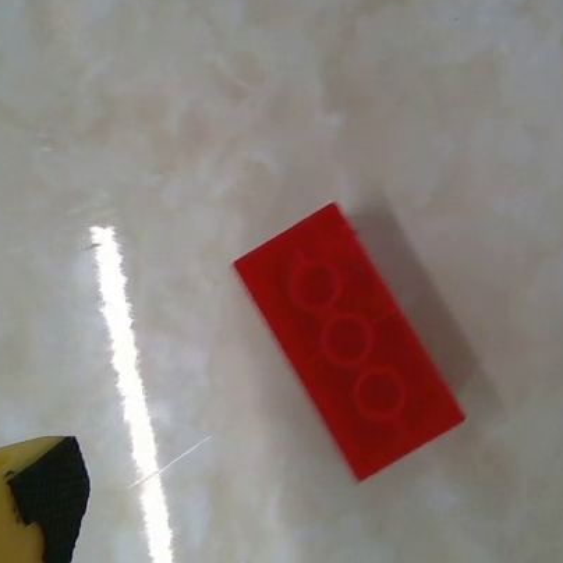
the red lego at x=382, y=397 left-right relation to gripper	right
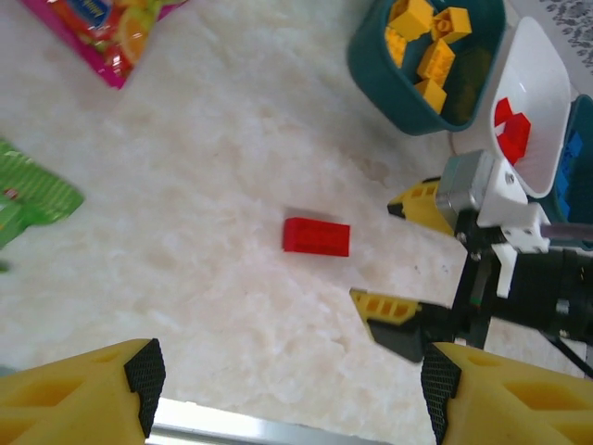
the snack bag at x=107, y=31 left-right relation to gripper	left
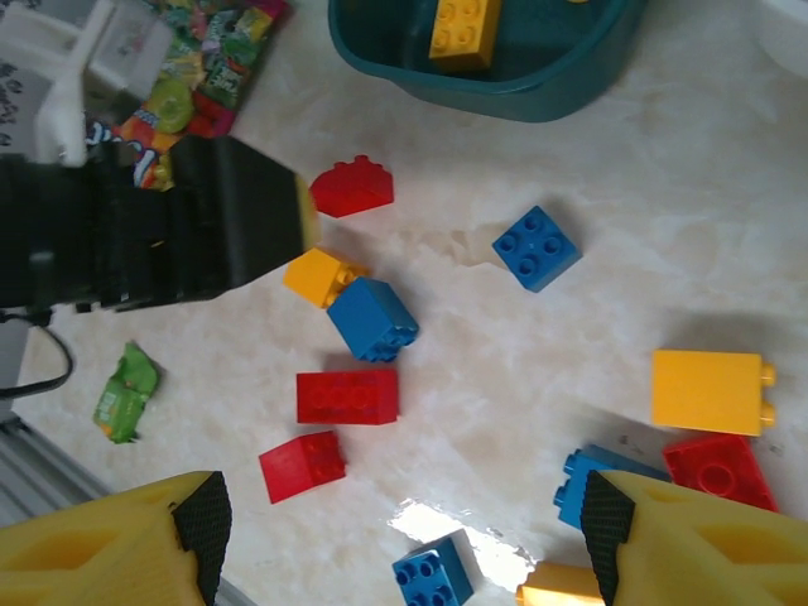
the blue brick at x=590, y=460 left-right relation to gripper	right
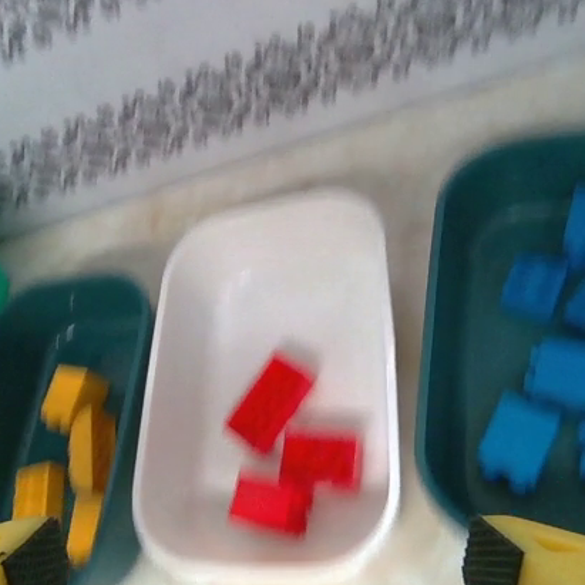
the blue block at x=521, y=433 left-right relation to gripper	right
